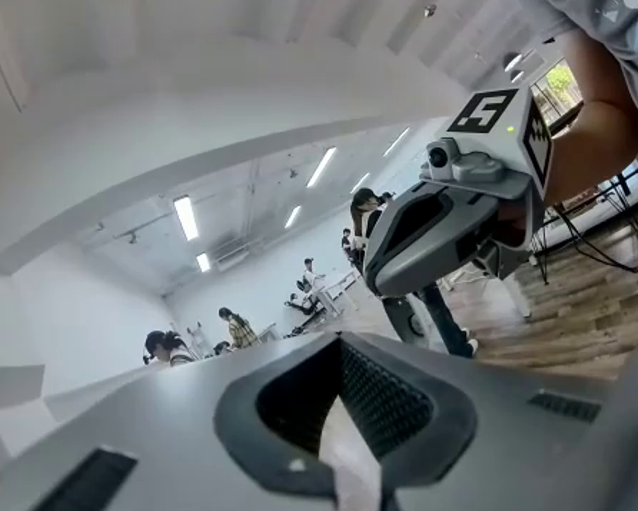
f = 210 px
Q1. What distance is pixel <521, 297> from the camera at, in m?
A1. ~1.21 m

Q2. Work out how far pixel <312, 222> is from the camera's viewpoint. Report lengths in m.
A2. ~6.12 m

Q3. Estimate the true distance between pixel <479, 148> and pixel <312, 222>. Report lengths in m.
A3. ~6.07 m

Q4. Tell me the distance from the camera to pixel <231, 85>. Report lengths in m.
A4. ~1.27 m

Q5. What depth would a depth sensor at the camera report for pixel <266, 146>, in m?
A5. ~1.36 m

Q6. Could you tell me how far apart pixel <142, 245> and pixel <435, 85> really are, in m?
A6. ~6.01 m

Q7. Determine whether pixel <479, 148> is located at a distance greater than 0.06 m from the camera. (Y/N)
A7. Y

Q8. How far do you reckon pixel <231, 85> is from pixel <521, 297>, in m?
A8. ~2.68 m

